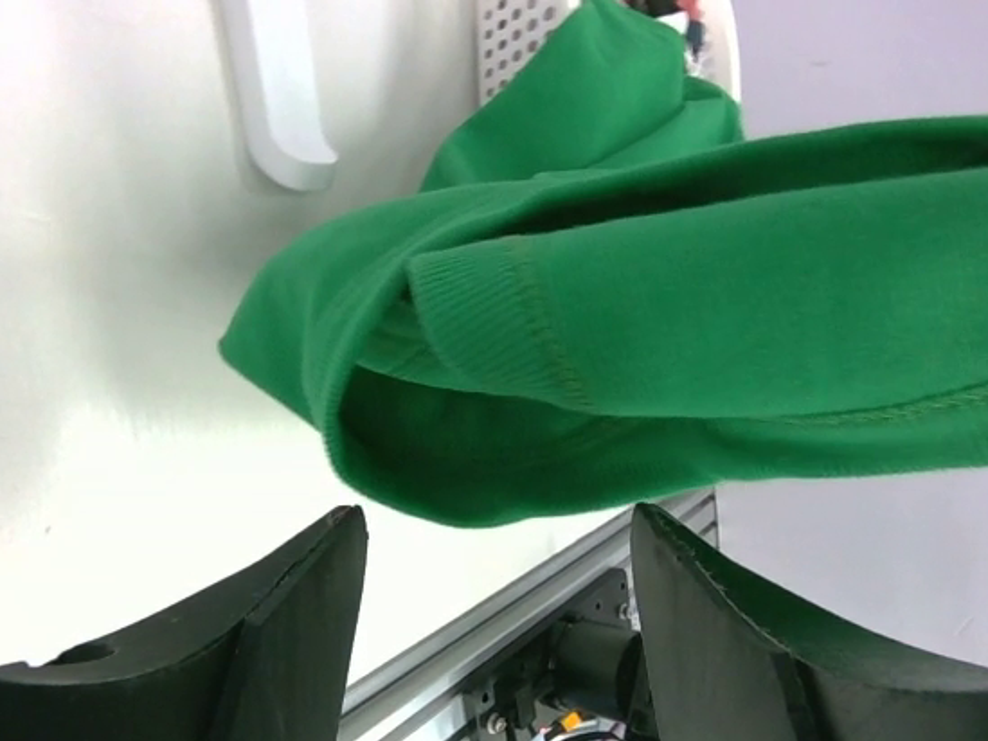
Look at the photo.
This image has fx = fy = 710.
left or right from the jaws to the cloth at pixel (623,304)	right
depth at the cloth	12.0 centimeters
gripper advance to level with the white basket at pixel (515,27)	34.1 centimeters
